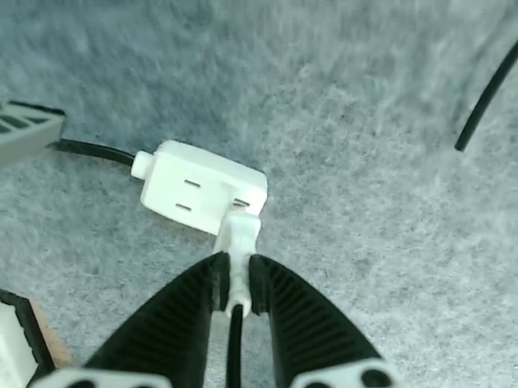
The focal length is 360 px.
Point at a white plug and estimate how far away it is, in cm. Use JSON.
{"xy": [193, 185], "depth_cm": 14.8}
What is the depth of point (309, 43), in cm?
13.9
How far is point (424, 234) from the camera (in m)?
0.18
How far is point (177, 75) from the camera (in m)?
0.14
